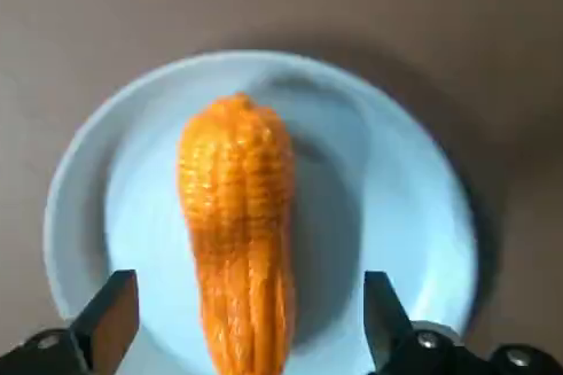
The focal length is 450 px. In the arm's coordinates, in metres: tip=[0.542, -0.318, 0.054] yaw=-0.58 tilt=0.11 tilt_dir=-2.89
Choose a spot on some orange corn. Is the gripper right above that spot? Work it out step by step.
Orange corn: at (240, 239)
Where the gripper would land: (255, 271)
Offset right in the picture ≈ -0.005 m
Offset up in the picture ≈ 0.013 m
Picture right, in the arm's axes = (cos(yaw), sin(yaw)) = (cos(-0.58), sin(-0.58)) = (0.836, -0.548)
Picture up, in the arm's axes = (-sin(yaw), cos(yaw)) = (0.548, 0.836)
Move = offset right × picture right + offset up × picture up = -0.005 × (0.836, -0.548) + 0.013 × (0.548, 0.836) = (0.003, 0.014) m
New position = tip + move = (0.542, -0.318) + (0.003, 0.014) = (0.545, -0.304) m
Distance to move = √(0.003² + 0.014²) = 0.014 m
Lined up (within 0.02 m)? 0.014 < 0.02, so yes
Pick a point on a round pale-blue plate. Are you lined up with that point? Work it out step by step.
Round pale-blue plate: at (401, 215)
Where the gripper would land: (255, 271)
Offset right in the picture ≈ 0.059 m
Offset up in the picture ≈ 0.007 m
Picture right, in the arm's axes = (cos(yaw), sin(yaw)) = (cos(-0.58), sin(-0.58)) = (0.836, -0.548)
Picture up, in the arm's axes = (-sin(yaw), cos(yaw)) = (0.548, 0.836)
Move = offset right × picture right + offset up × picture up = 0.059 × (0.836, -0.548) + 0.007 × (0.548, 0.836) = (0.053, -0.026) m
New position = tip + move = (0.542, -0.318) + (0.053, -0.026) = (0.595, -0.344) m
Distance to move = √(0.053² + (-0.026)²) = 0.059 m
Lined up (within 0.02 m)? 0.059 ≥ 0.02, so no
